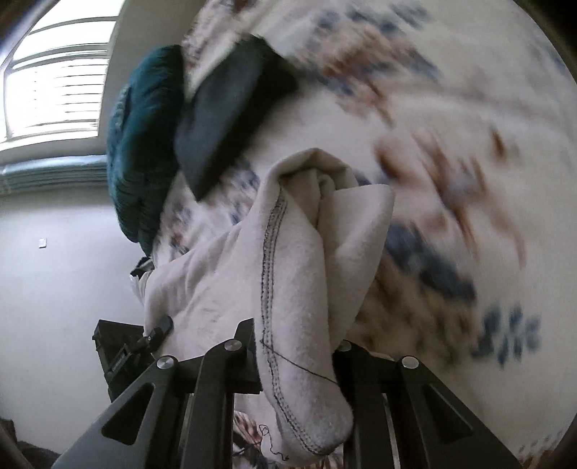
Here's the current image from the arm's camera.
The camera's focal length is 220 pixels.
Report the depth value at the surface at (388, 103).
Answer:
About 18.2 cm.
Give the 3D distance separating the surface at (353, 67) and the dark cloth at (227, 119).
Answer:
About 22.6 cm.
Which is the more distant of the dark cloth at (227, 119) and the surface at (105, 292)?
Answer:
The surface at (105, 292).
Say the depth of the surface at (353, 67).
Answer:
About 20.2 cm.
